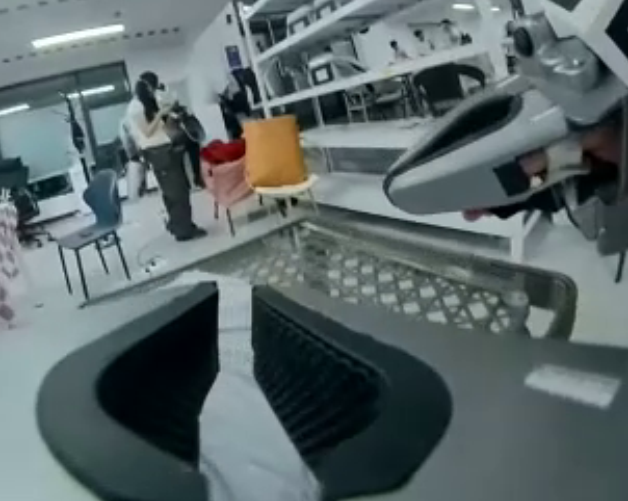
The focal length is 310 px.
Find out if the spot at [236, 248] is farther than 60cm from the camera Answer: Yes.
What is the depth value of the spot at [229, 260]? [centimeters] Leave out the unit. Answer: 72.8
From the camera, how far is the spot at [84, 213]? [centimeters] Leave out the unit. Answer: 402.6
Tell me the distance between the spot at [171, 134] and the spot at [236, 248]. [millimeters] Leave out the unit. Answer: 2223
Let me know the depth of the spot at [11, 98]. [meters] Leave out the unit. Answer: 2.942
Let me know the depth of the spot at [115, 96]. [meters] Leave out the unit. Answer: 3.930
